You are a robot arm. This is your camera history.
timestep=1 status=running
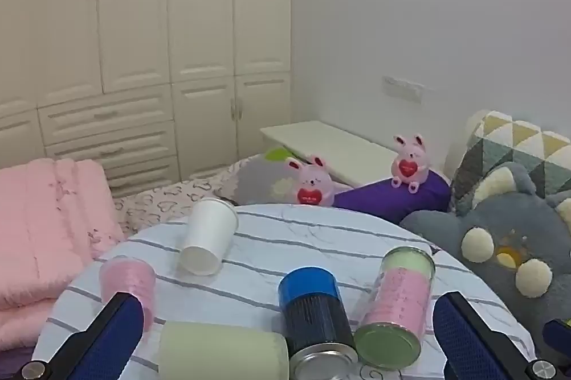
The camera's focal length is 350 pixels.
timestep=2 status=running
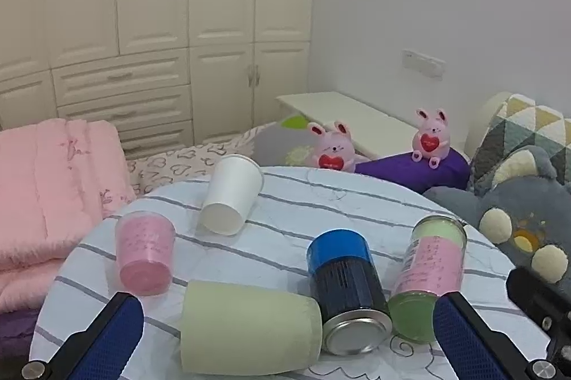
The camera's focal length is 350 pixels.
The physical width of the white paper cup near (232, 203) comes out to 6.1 cm.
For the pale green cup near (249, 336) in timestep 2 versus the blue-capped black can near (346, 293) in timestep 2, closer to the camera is the pale green cup.
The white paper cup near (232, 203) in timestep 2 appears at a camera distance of 40.2 cm.
